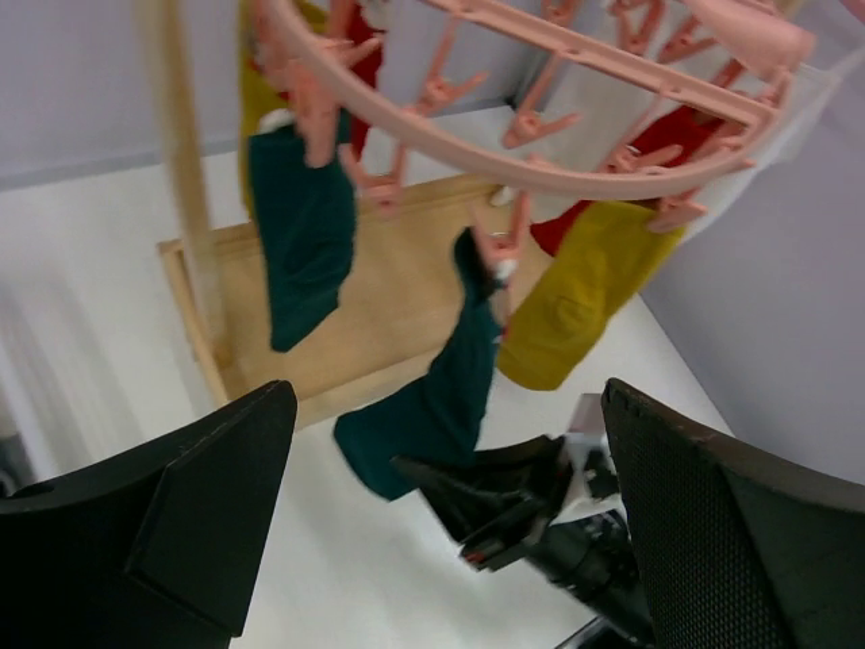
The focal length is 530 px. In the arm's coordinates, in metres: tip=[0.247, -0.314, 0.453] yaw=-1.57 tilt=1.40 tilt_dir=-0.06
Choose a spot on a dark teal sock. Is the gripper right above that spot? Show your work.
Dark teal sock: at (304, 206)
Going straight down, the gripper lands at: (317, 556)
Error right in the picture ~ -0.052 m
Error up in the picture ~ 0.179 m
Picture right, in the arm's axes = (cos(yaw), sin(yaw)) = (cos(-1.57), sin(-1.57)) = (0.001, -1.000)
Picture up, in the arm's axes = (-sin(yaw), cos(yaw)) = (1.000, 0.001)
Move = error right * picture right + error up * picture up = -0.052 * (0.001, -1.000) + 0.179 * (1.000, 0.001) = (0.179, 0.052) m
Target = tip + move = (0.247, -0.314) + (0.179, 0.052) = (0.426, -0.262) m
Length of the move = sqrt(0.179**2 + 0.052**2) = 0.186 m
Lined up (within 0.02 m)? 0.186 >= 0.02, so no
